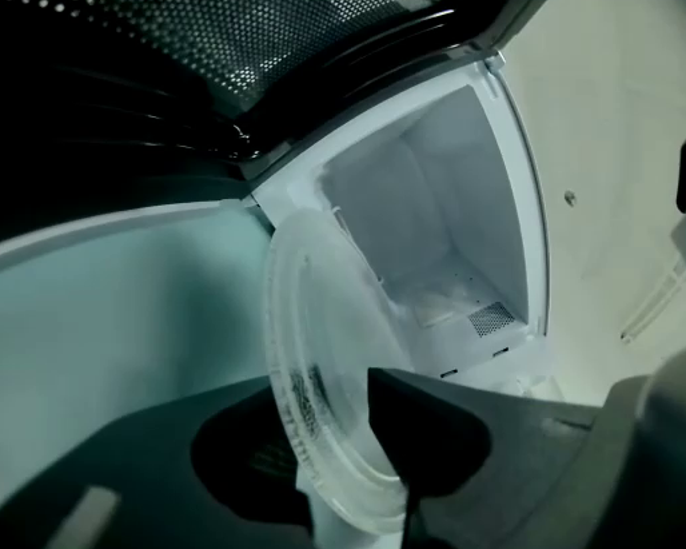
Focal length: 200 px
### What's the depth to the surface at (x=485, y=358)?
23.0 centimetres

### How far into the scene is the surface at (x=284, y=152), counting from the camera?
11.8 centimetres

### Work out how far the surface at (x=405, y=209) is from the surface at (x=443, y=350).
27.8 centimetres

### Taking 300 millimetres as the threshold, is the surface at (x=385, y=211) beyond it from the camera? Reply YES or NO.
YES

